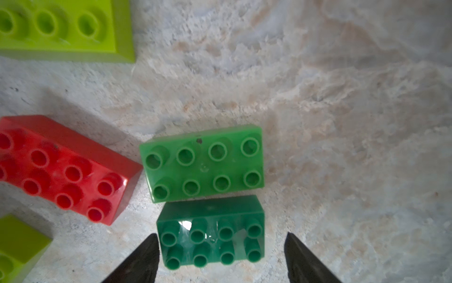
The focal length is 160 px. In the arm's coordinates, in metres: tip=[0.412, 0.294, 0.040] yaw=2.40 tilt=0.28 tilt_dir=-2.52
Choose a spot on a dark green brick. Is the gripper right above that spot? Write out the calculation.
Dark green brick: pixel (210, 235)
Going straight down, the gripper lands at: (220, 239)
Error right in the picture ≈ -0.006 m
Error up in the picture ≈ 0.003 m
Picture right, in the arm's axes = (cos(yaw), sin(yaw)) = (cos(2.40), sin(2.40)) = (-0.737, 0.675)
Picture up, in the arm's axes = (-sin(yaw), cos(yaw)) = (-0.675, -0.737)
Move = error right × picture right + error up × picture up = -0.006 × (-0.737, 0.675) + 0.003 × (-0.675, -0.737) = (0.002, -0.006) m
Target = tip + move = (0.412, 0.294) + (0.002, -0.006) = (0.414, 0.288) m
Distance to move = √(0.002² + (-0.006)²) = 0.006 m
Lined up (within 0.02 m)? 0.006 < 0.02, so yes
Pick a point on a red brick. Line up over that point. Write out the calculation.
Red brick: pixel (66, 169)
Going straight down, the gripper lands at: (220, 239)
Error right in the picture ≈ -0.080 m
Error up in the picture ≈ 0.042 m
Picture right, in the arm's axes = (cos(yaw), sin(yaw)) = (cos(2.40), sin(2.40)) = (-0.737, 0.675)
Picture up, in the arm's axes = (-sin(yaw), cos(yaw)) = (-0.675, -0.737)
Move = error right × picture right + error up × picture up = -0.080 × (-0.737, 0.675) + 0.042 × (-0.675, -0.737) = (0.031, -0.085) m
Target = tip + move = (0.412, 0.294) + (0.031, -0.085) = (0.443, 0.209) m
Distance to move = √(0.031² + (-0.085)²) = 0.090 m
Lined up to begin with (within 0.02 m)? 0.090 ≥ 0.02, so no
